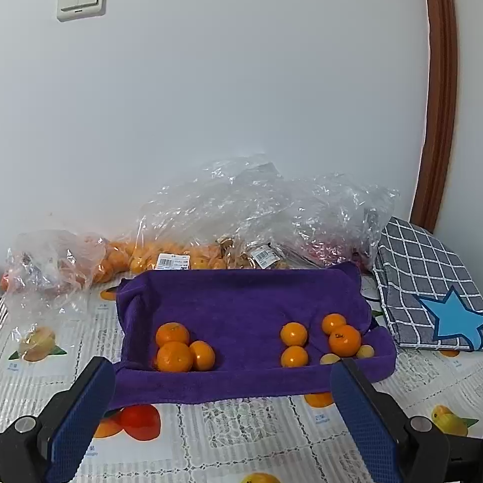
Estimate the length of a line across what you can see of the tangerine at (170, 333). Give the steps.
Real size ~ 4.0 cm
Edges: (155, 335), (188, 332)
Size in pixels = sqrt((188 - 155)**2 + (335 - 332)**2) = 33 px
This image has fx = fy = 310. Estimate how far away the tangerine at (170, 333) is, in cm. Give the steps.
Distance from the camera = focal length * real size / size in pixels = 310 * 4.0 / 33 = 37.6 cm
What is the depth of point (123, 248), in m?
0.537
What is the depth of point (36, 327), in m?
0.381
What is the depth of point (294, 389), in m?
0.323
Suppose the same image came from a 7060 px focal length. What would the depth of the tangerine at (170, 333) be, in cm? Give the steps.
Distance from the camera = focal length * real size / size in pixels = 7060 * 4.0 / 33 = 855.8 cm
